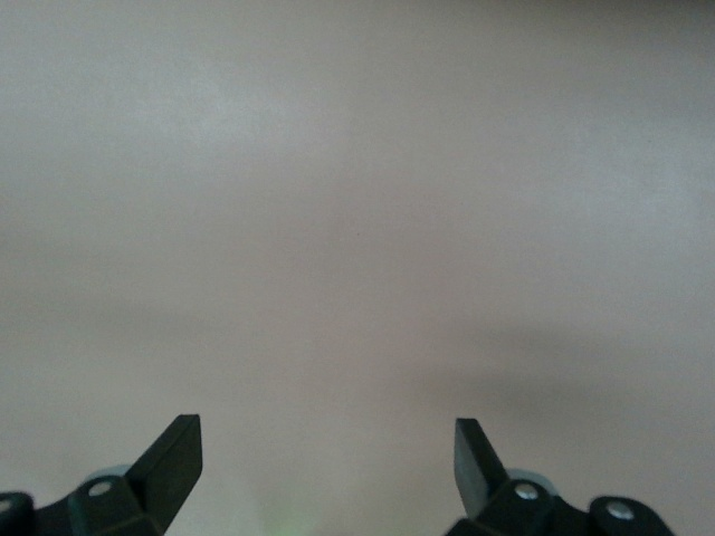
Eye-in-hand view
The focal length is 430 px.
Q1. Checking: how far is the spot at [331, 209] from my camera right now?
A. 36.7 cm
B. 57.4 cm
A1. B. 57.4 cm

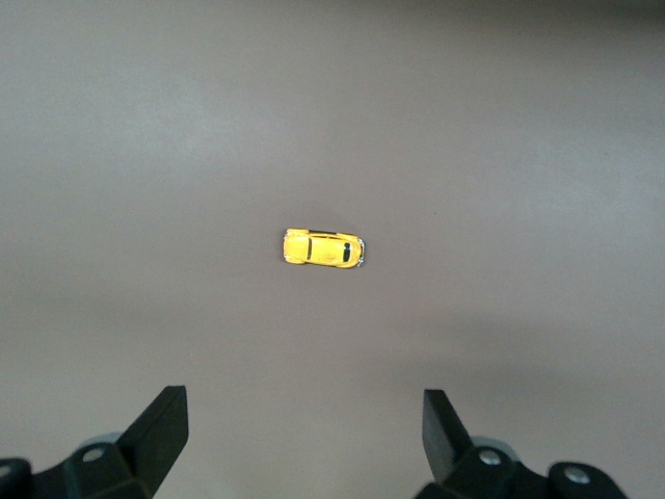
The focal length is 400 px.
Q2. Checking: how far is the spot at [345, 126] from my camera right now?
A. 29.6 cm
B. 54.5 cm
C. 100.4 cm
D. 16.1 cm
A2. B. 54.5 cm

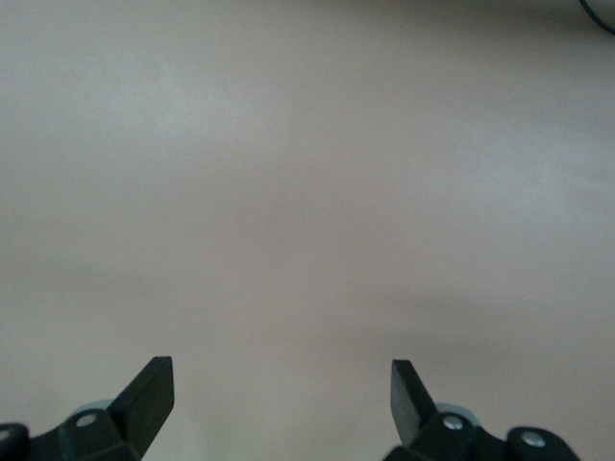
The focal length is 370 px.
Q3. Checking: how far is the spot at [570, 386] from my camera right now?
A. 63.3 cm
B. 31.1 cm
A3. A. 63.3 cm

